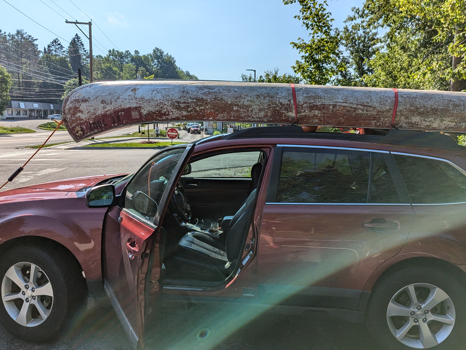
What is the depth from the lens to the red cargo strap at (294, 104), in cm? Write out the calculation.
Edges: (293, 83), (294, 124)
True size across the line of sight: about 30.3 cm
Size in pixels = sqrt((294 - 293)^2 + (124 - 83)^2) = 41 px
Focal length: about 370 px
Distance = focal length * true size / size in pixels = 370 * 30.3 / 41 = 273.4 cm
